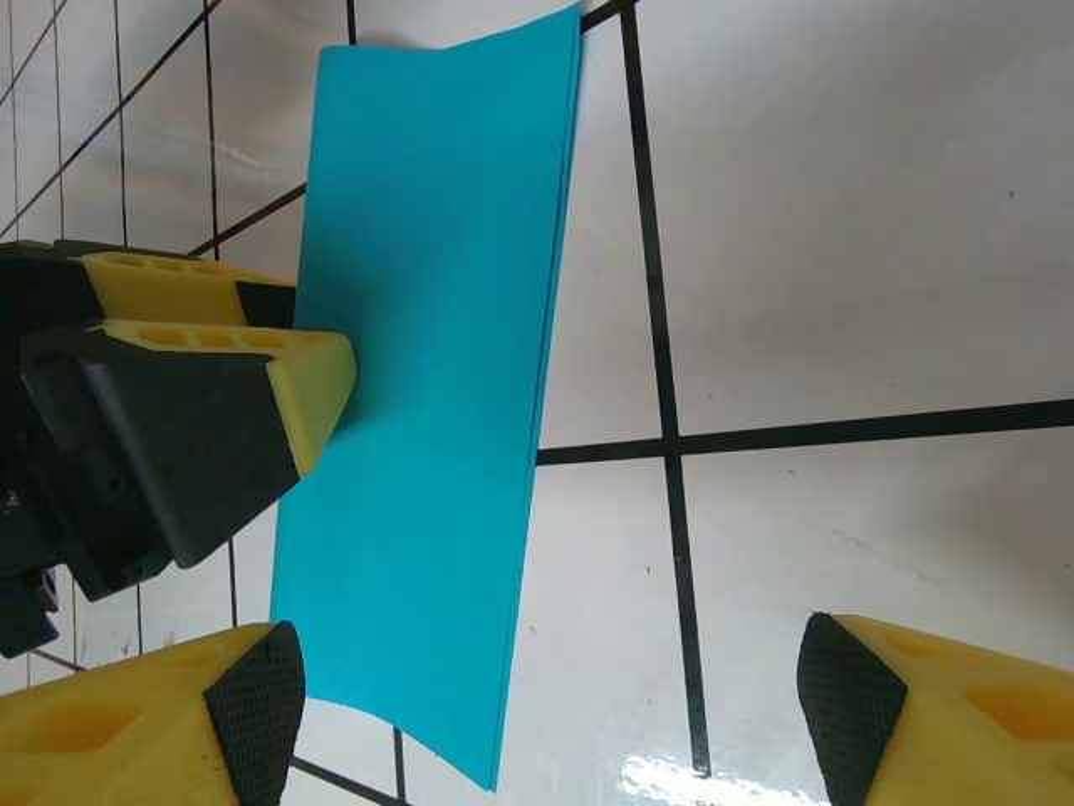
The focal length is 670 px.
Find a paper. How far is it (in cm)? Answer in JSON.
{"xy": [442, 155], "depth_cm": 18.1}
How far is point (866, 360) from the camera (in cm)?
11.6
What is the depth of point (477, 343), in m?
0.17
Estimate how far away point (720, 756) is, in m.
0.13
